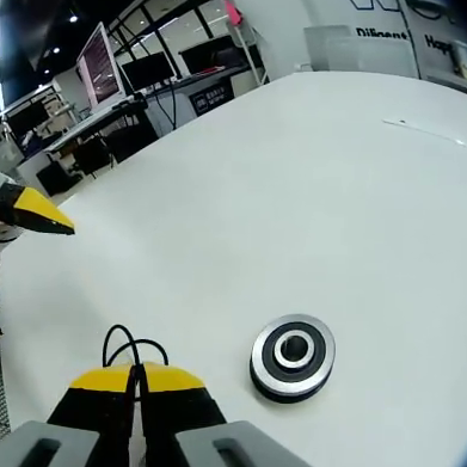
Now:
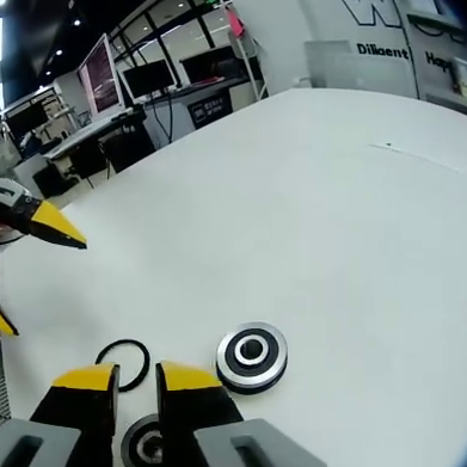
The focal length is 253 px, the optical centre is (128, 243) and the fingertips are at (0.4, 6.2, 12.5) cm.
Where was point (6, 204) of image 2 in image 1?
out of view
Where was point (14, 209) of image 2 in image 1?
out of view
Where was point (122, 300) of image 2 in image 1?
[130, 294]
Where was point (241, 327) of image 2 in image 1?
[278, 321]
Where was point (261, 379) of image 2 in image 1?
[307, 384]
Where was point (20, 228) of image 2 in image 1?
[7, 219]
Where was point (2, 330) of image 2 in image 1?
out of view
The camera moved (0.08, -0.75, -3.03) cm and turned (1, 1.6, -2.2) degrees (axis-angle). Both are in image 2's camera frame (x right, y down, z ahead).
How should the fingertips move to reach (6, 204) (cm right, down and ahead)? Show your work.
Match in image 1: out of view, so can't triangulate
Depth by eye ~ 18.8 cm
Right of the camera ~ -9.9 cm
Down from the camera ~ -3.2 cm
From the fingertips = (right, down, depth) - fingertips = (-9.9, -3.2, 18.8) - (0.4, 6.2, 12.5) = (-10.3, -9.4, 6.3) cm
If I closed now, would that point be between the fingertips? no
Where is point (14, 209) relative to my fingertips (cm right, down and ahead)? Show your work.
Match in image 1: out of view, so can't triangulate
Depth by eye ~ 18.6 cm
Right of the camera ~ -9.0 cm
Down from the camera ~ -2.7 cm
From the fingertips = (right, down, depth) - fingertips = (-9.0, -2.7, 18.6) - (0.4, 6.2, 12.5) = (-9.4, -8.9, 6.1) cm
If I closed now, would that point be between the fingertips? no
